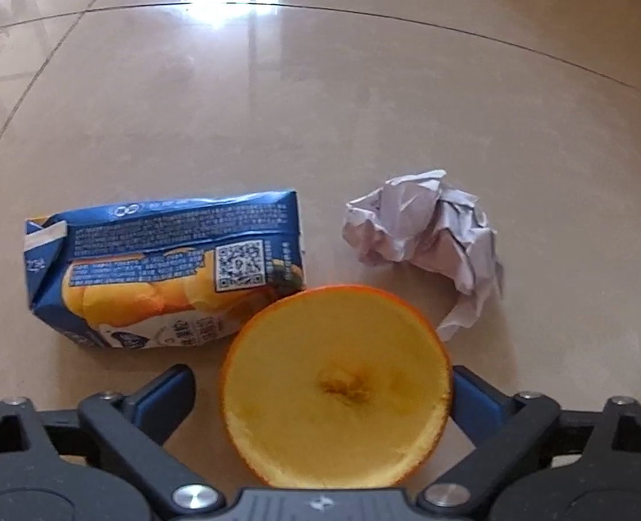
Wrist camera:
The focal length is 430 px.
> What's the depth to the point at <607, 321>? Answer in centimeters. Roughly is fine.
21 centimeters
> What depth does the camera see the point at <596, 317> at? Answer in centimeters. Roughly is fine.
21 centimeters
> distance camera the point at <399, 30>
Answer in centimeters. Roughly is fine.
31 centimeters
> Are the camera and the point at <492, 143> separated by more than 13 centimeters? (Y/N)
Y
